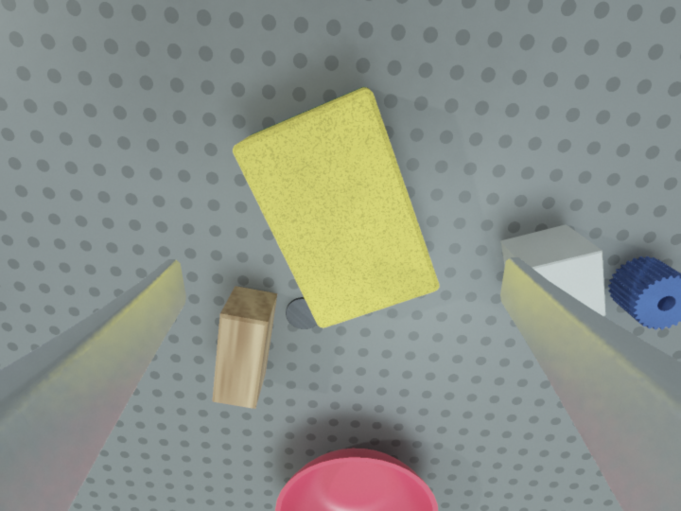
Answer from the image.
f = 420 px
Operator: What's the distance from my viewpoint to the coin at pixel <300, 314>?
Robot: The range from the camera to the coin at pixel <300, 314> is 22.3 cm.
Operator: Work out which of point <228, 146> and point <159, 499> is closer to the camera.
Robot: For point <228, 146> versus point <159, 499>, closer to the camera is point <228, 146>.
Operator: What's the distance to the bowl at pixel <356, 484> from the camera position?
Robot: Seen from the camera, the bowl at pixel <356, 484> lies at a depth of 27.0 cm.
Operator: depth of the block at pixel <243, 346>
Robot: From the lens, the block at pixel <243, 346> is about 19.9 cm away.
